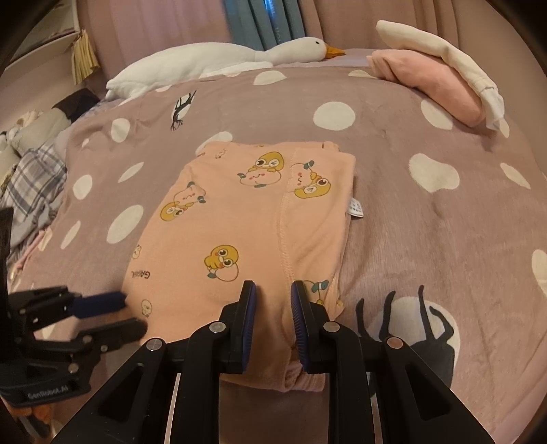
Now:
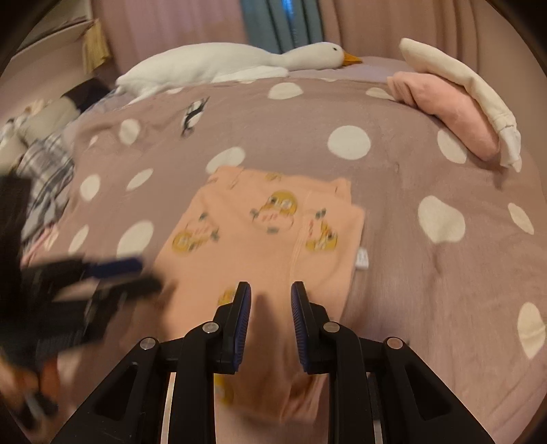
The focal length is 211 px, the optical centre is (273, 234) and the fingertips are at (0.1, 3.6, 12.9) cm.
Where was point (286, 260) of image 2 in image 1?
[275, 210]
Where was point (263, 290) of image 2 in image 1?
[251, 242]
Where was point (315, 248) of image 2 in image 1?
[306, 192]
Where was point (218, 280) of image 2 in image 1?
[205, 237]
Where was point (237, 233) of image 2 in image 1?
[224, 194]
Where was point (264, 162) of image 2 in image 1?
[252, 139]
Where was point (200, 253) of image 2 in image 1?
[187, 215]
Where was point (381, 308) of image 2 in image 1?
[383, 253]
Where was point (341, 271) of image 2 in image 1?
[336, 213]
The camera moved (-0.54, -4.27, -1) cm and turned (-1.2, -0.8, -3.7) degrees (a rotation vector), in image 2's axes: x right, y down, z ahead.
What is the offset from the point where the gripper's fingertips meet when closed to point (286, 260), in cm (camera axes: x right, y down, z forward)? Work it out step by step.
In image 1: (275, 210)
Lens distortion: small
Without the rotation = (275, 210) rotated by (1.2, 0.8, 3.7) degrees = (280, 206)
Shift in y = 206 - 260 = -54 px
Pixels from centre = 206 - 234 = -28 px
Depth = (focal length * move down - pixels from centre * move ahead) / shift = (211 * (-4.27) - (-28) * (-1)) / (-54) = (-900.97 - 28) / (-54) = -928.97 / (-54) = 17.2 cm
Right of the camera = (x - centre x) * depth / focal length = (286 - 273) * 17.2 / 211 = 1.1 cm
Down from the camera = (y - centre y) * depth / focal length = (260 - 234) * 17.2 / 211 = 2.1 cm
Offset = (right, down, depth) - fingertips = (1.1, 2.1, 17.2) - (0.1, 3.6, 12.9) = (1.0, -1.5, 4.3) cm
Between the fingers? no
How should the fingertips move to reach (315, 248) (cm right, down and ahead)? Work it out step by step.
In image 1: (306, 192)
Lens distortion: small
Without the rotation = (306, 192) rotated by (1.2, 0.8, 3.7) degrees = (312, 190)
Shift in y = 190 - 248 = -58 px
Pixels from centre = 190 - 234 = -44 px
Depth = (focal length * move down - pixels from centre * move ahead) / shift = (211 * (-4.27) - (-44) * (-1)) / (-58) = (-900.97 - 44) / (-58) = -944.97 / (-58) = 16.3 cm
Right of the camera = (x - centre x) * depth / focal length = (315 - 273) * 16.3 / 211 = 3.2 cm
Down from the camera = (y - centre y) * depth / focal length = (248 - 234) * 16.3 / 211 = 1.1 cm
Offset = (right, down, depth) - fingertips = (3.2, 1.1, 16.3) - (0.1, 3.6, 12.9) = (3.1, -2.5, 3.4) cm
Between the fingers? no
